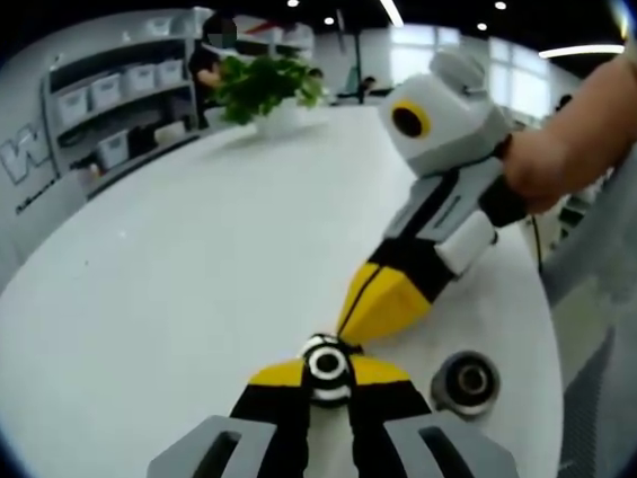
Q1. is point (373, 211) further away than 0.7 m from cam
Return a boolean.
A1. false

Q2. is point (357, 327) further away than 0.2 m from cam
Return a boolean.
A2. false

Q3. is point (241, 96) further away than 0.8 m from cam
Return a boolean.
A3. false

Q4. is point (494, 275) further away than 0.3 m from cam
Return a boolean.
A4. false

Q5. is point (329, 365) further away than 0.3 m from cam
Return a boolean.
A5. false

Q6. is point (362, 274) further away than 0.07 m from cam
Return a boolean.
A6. true

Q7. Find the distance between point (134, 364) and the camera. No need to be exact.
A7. around 0.13 m

